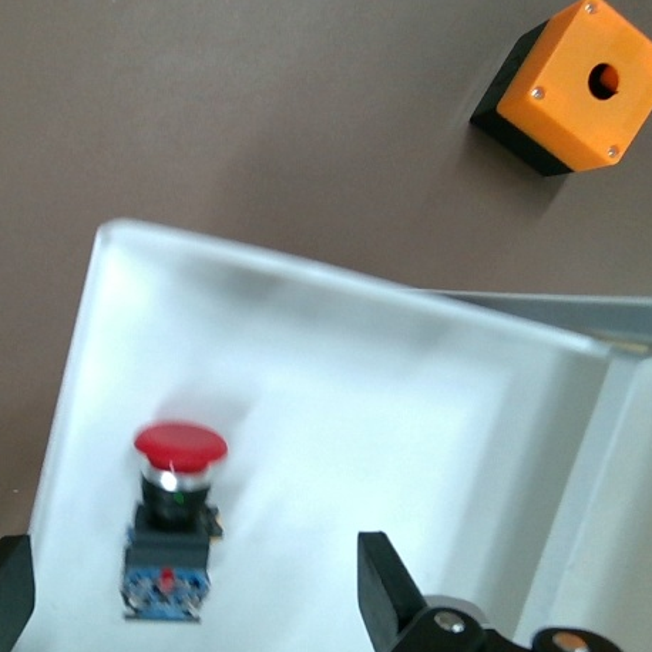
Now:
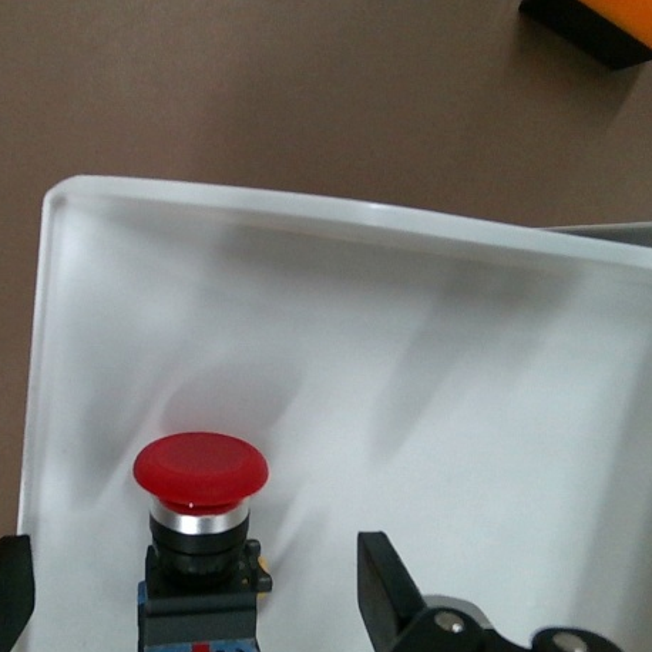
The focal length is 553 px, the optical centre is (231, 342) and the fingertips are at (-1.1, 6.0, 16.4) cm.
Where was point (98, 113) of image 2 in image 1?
[126, 161]
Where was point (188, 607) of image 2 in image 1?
[161, 540]
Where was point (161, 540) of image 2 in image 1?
[147, 492]
